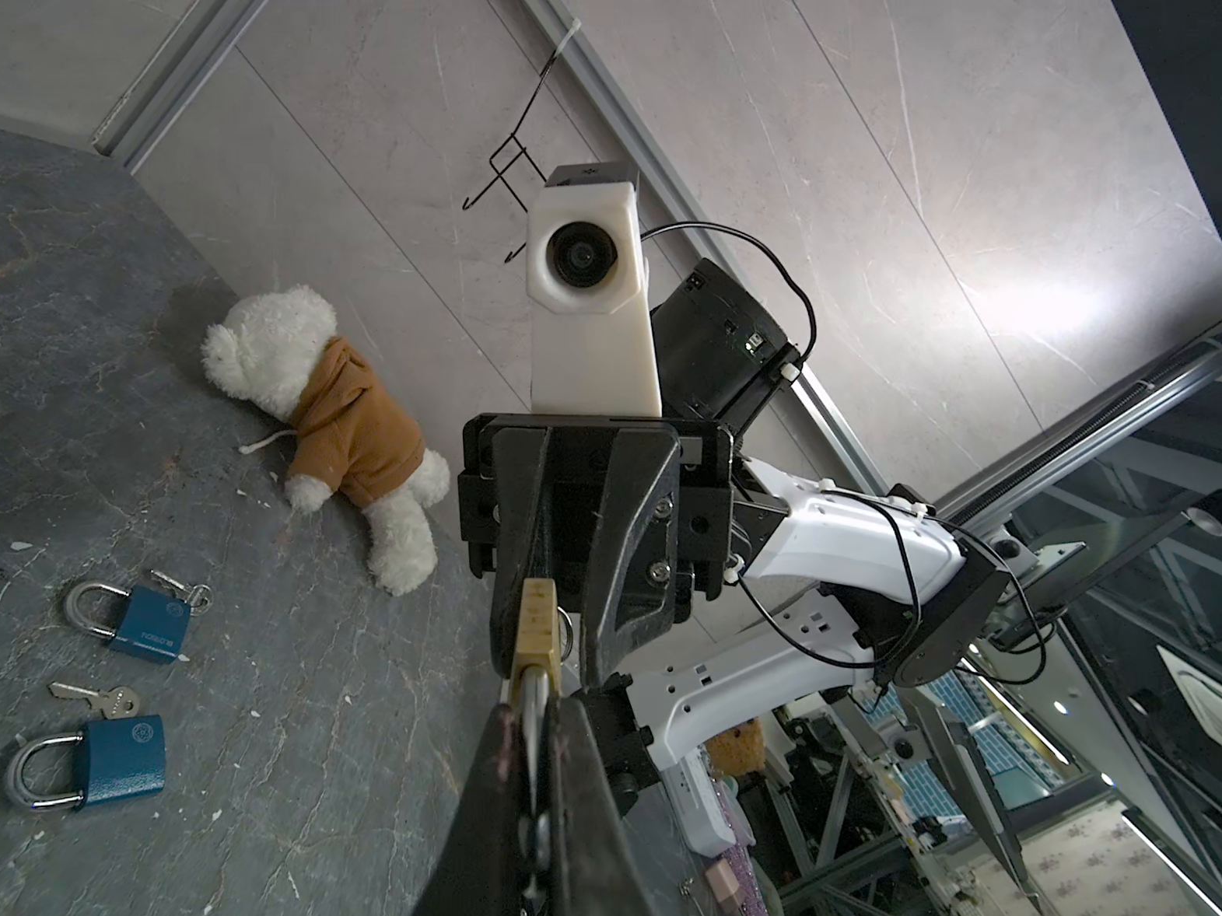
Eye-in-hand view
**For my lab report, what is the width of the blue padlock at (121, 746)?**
34mm

